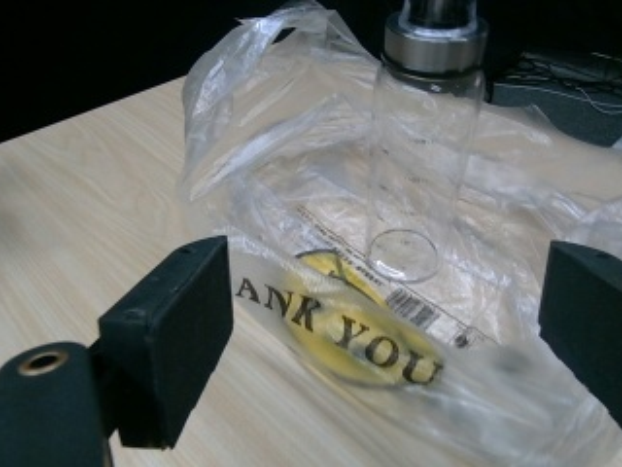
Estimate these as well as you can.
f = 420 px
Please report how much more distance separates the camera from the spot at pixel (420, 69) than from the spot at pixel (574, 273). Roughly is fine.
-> 4 inches
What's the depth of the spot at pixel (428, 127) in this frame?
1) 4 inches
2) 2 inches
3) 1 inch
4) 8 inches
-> 4)
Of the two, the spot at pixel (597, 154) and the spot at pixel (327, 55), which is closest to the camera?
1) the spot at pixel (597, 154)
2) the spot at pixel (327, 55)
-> 2)
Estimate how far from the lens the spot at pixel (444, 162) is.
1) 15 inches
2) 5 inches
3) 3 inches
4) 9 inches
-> 4)
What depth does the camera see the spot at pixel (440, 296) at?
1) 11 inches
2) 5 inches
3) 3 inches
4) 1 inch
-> 1)
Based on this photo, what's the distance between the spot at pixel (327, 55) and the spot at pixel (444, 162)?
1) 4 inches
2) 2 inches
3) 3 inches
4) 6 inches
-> 4)
